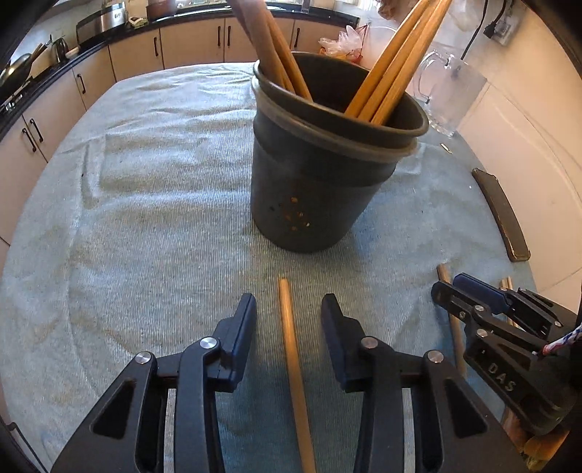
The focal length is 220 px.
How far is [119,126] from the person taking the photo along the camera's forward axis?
7.31 inches

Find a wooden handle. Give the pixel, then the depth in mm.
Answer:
(293,357), 113 mm

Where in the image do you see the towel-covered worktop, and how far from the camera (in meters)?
(146, 218), 0.140 meters

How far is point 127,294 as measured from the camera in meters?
0.114

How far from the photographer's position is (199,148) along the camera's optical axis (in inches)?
7.05

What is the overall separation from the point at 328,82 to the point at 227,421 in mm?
199

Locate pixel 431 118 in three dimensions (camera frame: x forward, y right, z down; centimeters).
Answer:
(30.0, 25.9, -22.5)

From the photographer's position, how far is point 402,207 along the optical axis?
0.184m

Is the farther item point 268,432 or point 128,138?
point 128,138

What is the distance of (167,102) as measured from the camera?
0.215 m

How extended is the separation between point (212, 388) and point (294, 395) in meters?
0.062

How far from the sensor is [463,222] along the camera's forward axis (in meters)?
0.195

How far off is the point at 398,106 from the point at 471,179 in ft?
0.888

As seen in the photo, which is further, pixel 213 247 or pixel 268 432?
pixel 213 247

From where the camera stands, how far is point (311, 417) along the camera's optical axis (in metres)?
0.100

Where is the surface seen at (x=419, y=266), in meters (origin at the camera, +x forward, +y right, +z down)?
(0.158, 0.105, 0.019)

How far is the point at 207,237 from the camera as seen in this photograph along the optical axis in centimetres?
14.2

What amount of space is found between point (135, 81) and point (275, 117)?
1.342ft

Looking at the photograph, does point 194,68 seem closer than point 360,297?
No
